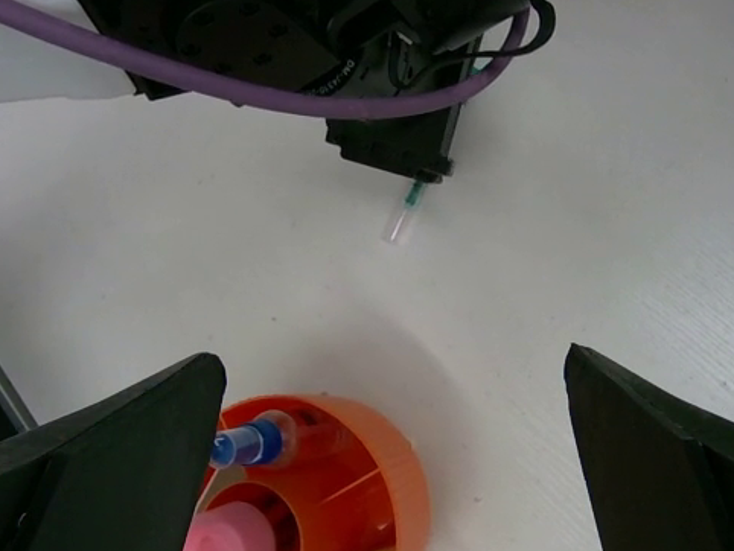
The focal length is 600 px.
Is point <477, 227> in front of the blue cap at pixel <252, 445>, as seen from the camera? no
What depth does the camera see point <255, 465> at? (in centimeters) 30 centimeters
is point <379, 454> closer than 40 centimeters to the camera yes
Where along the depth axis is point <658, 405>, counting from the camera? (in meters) 0.10 meters
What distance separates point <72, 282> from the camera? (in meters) 0.54 meters
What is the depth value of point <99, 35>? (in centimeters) 18 centimeters
